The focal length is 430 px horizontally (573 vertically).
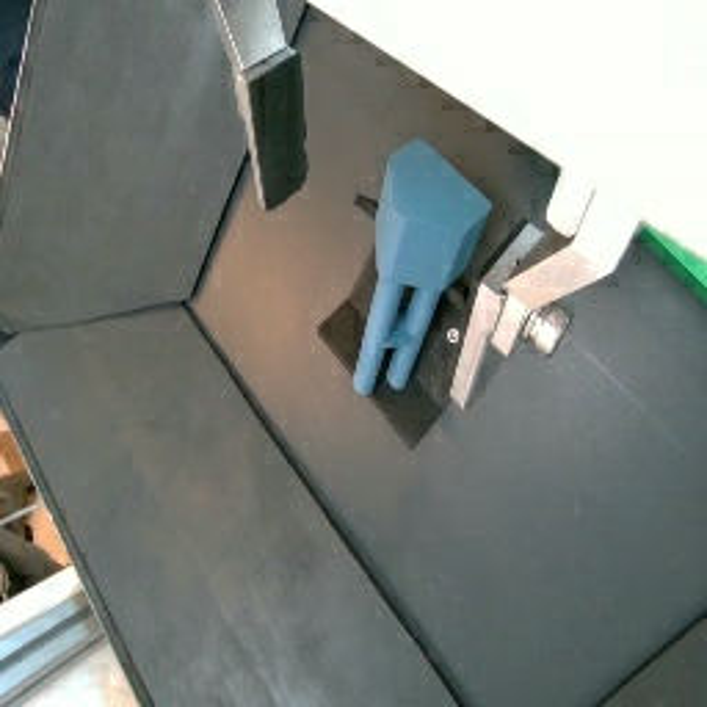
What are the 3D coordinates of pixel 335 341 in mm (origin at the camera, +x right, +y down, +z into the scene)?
(-9, -8, 396)

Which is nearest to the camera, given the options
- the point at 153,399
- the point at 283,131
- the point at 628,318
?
the point at 283,131

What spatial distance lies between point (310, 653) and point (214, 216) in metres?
0.356

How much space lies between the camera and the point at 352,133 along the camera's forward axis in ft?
1.340

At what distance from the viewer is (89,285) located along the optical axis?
50.5cm

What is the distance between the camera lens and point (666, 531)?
0.310 m

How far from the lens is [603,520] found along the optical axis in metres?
0.330

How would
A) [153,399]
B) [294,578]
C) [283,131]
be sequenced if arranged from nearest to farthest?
[283,131]
[294,578]
[153,399]

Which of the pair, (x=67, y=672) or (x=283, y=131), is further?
(x=67, y=672)

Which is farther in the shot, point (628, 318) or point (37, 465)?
point (37, 465)

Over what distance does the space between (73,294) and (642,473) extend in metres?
0.588

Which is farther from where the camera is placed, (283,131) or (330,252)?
(330,252)

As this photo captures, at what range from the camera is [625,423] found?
12.53 inches

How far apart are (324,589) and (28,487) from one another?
2.178m

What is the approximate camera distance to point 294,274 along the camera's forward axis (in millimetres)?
453

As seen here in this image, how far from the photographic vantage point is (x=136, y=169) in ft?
1.501

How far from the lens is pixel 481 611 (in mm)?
382

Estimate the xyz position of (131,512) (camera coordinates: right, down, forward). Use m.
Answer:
(-0.221, 0.123, 0.441)

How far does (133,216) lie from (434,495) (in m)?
0.391

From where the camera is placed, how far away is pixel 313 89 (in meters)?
0.425

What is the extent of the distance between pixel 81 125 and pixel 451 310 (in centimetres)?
39.4

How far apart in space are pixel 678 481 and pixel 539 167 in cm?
20.0

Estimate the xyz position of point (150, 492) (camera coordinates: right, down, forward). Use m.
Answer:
(-0.204, 0.110, 0.448)
